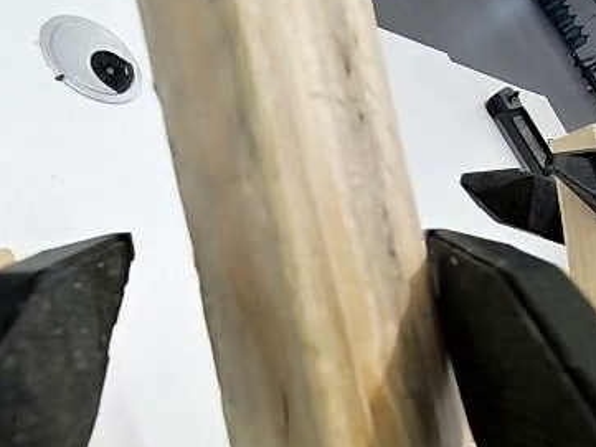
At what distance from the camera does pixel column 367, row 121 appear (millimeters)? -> about 80 mm
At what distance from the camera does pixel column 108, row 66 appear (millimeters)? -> about 303 mm
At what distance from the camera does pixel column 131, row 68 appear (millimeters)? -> about 314 mm
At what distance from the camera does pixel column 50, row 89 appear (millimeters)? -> about 270 mm
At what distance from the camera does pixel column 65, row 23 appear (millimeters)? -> about 296 mm
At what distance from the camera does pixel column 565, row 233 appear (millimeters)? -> about 216 mm
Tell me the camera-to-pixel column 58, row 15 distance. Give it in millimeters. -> about 296 mm
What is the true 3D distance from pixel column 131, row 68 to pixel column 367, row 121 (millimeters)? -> about 273 mm
